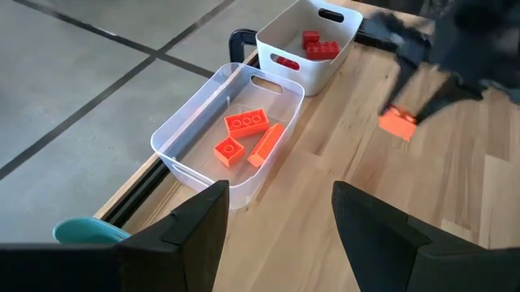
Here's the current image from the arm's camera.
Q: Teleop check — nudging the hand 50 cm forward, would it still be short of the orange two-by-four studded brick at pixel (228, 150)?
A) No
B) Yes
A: A
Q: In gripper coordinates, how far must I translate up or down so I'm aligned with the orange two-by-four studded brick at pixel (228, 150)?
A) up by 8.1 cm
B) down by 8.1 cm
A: B
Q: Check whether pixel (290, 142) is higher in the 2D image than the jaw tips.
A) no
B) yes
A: B
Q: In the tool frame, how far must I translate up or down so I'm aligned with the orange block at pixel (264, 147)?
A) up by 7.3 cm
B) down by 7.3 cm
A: B
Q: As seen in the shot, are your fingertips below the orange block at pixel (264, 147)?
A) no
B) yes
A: B
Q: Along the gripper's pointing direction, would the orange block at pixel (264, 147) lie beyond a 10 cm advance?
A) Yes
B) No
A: A
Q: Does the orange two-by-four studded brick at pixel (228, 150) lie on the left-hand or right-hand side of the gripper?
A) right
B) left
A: B
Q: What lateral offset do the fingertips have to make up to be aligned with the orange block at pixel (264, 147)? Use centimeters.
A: Left by 0.7 cm.
